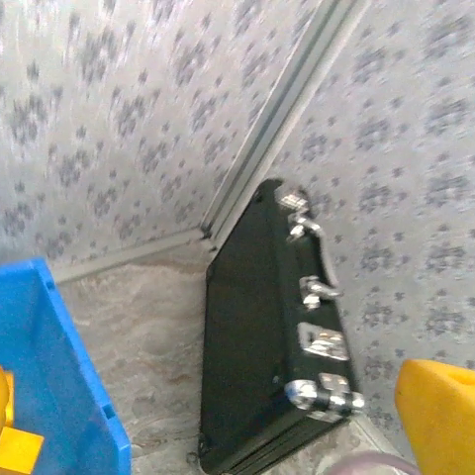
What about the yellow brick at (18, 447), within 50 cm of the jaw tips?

Yes

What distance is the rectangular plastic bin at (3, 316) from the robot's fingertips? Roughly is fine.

38 cm

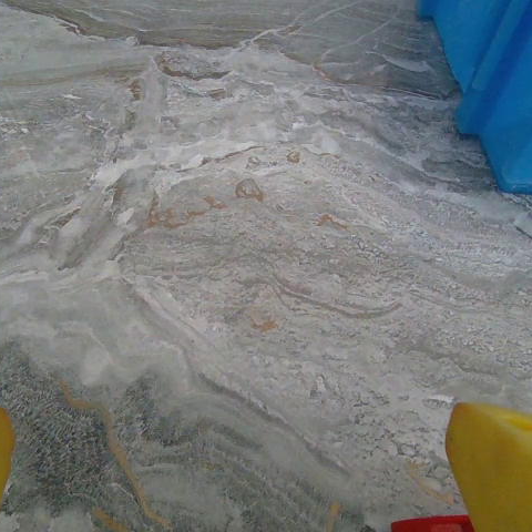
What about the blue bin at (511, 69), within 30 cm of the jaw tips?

Yes

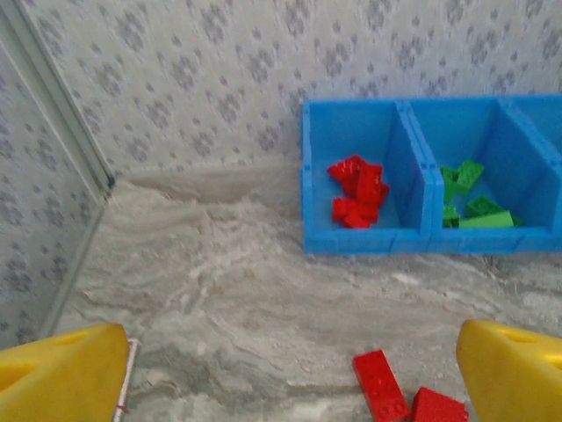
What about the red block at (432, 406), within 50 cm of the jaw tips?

Yes

